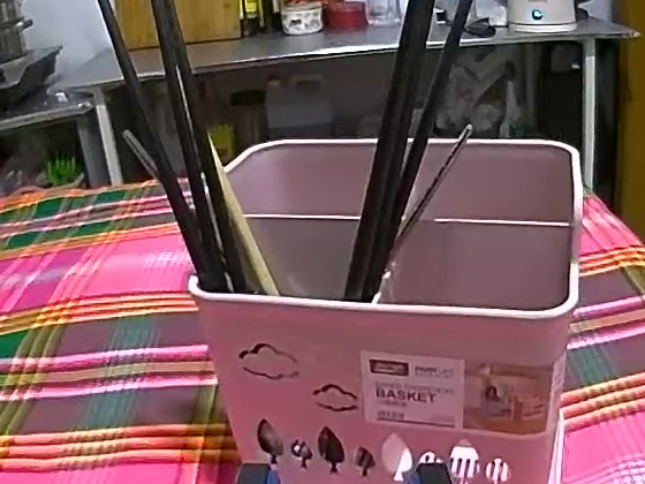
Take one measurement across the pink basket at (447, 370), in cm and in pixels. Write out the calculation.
Physical size ≈ 13.7 cm
Edge pixels: (198, 308), (565, 343)
Size in pixels = √((565 - 198)² + (343 - 308)²) = 369 px
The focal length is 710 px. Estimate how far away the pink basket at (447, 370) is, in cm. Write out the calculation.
Depth = focal length × physical size / size in pixels = 710 × 13.7 / 369 = 26.4 cm
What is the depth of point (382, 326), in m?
0.25
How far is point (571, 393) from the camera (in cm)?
35.9
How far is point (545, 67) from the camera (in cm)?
166.8
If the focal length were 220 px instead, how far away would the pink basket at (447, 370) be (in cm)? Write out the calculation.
Depth = focal length × physical size / size in pixels = 220 × 13.7 / 369 = 8.2 cm
